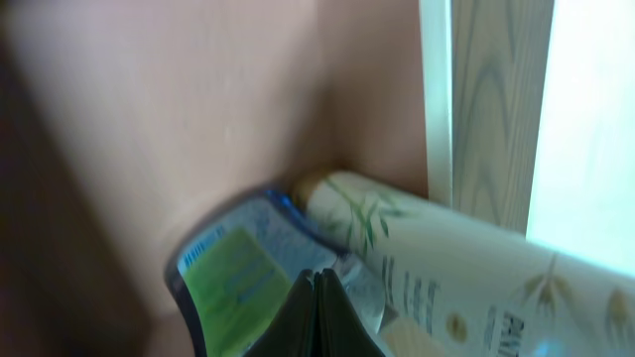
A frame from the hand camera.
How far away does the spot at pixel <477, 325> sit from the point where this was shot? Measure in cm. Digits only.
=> 10.3
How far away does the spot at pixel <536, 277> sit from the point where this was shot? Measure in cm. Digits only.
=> 10.0
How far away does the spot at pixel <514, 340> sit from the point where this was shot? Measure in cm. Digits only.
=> 9.6
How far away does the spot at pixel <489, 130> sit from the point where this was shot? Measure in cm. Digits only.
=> 32.0
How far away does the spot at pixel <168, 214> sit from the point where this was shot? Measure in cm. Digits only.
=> 17.8
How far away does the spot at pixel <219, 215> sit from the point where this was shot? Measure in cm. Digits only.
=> 19.2
